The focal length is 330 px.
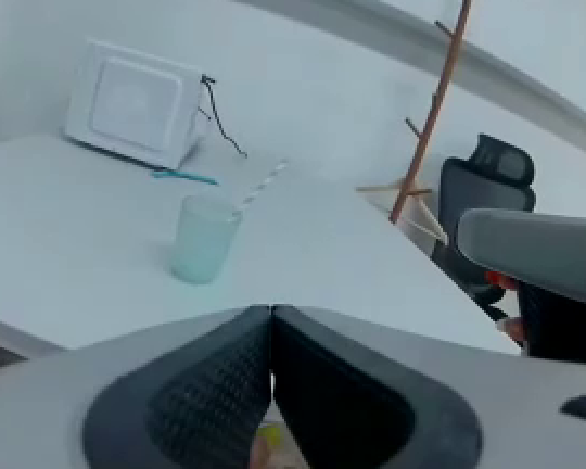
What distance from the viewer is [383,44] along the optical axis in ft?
3.895

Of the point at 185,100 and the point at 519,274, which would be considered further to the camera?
the point at 185,100

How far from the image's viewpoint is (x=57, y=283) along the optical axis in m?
0.308

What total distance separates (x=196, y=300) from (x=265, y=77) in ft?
3.462

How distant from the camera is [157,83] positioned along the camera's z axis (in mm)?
618

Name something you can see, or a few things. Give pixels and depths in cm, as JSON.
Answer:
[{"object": "cup", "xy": [207, 239], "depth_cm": 37.9}]

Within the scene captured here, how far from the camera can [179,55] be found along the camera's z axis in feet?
3.585

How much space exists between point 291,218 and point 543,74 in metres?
1.416

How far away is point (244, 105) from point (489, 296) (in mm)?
1387

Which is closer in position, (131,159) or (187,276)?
(187,276)

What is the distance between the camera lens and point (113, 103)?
0.623m

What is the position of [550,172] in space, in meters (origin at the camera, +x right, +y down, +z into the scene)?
(1.432, -0.265, 1.567)

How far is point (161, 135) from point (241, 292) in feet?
1.436

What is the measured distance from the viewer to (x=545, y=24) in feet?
3.649

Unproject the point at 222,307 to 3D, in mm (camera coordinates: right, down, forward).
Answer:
(-83, 89, 394)

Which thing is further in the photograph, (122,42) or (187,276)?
(122,42)

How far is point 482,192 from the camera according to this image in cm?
131.4

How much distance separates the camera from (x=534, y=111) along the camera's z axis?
1.404m
